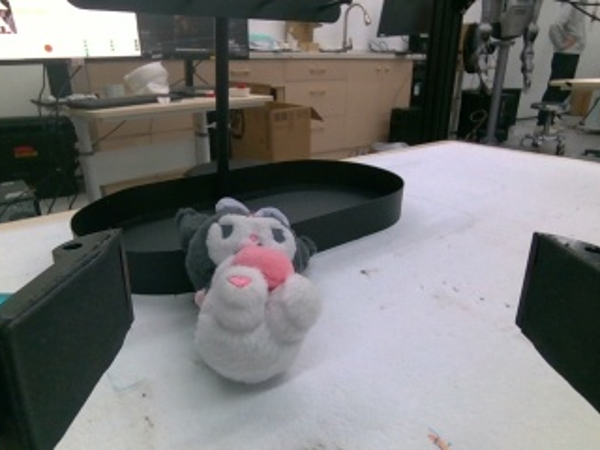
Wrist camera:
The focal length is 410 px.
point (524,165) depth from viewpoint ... 568 millimetres
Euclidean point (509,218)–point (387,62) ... 3160 millimetres
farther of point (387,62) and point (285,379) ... point (387,62)
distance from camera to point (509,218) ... 379 millimetres
